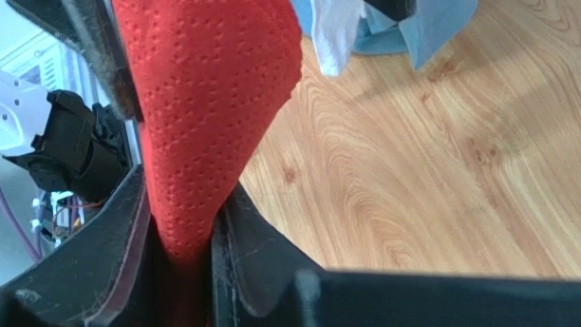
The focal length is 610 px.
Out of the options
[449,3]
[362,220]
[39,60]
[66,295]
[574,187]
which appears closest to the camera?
[66,295]

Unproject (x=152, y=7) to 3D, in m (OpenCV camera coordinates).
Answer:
(-0.018, -0.021, 0.078)

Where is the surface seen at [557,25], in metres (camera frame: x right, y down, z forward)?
(0.224, -0.120, 0.559)

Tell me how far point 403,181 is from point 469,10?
0.16 metres

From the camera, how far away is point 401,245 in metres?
0.54

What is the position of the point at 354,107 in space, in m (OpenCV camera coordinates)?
(0.059, -0.054, 0.605)

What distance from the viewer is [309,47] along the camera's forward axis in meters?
0.65

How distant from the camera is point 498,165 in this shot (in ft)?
1.74

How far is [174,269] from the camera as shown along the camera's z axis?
11.2 cm

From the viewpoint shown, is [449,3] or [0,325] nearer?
[0,325]

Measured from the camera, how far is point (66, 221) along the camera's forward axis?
0.68 metres

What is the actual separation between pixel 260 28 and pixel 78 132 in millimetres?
548

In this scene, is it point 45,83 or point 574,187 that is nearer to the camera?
point 574,187

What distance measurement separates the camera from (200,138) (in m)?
0.09

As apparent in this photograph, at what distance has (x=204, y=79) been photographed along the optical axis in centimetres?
8.6

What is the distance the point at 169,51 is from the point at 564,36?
1.765 feet

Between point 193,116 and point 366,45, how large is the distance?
0.54 m

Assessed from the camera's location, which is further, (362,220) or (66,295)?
(362,220)

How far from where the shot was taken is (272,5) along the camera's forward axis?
0.08 m

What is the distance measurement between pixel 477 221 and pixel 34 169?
397 mm

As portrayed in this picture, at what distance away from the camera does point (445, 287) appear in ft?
0.12

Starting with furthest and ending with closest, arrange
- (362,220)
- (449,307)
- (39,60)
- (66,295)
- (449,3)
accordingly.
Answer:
1. (39,60)
2. (362,220)
3. (449,3)
4. (66,295)
5. (449,307)

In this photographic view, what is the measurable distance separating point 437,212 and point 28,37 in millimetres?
664
